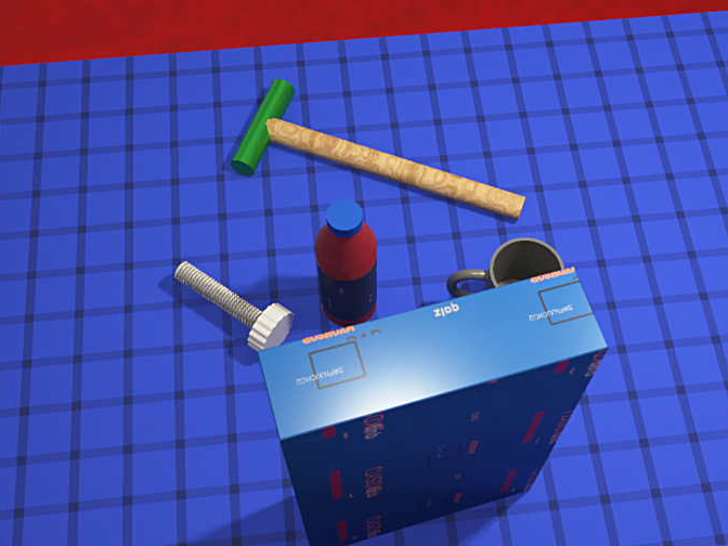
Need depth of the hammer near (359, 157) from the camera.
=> The camera is 101.1cm from the hammer near (359, 157).
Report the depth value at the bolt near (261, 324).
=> Estimated at 90.3cm.
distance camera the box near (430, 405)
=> 58.0cm or so.
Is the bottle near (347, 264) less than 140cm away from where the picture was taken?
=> yes
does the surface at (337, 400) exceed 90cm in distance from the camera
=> no
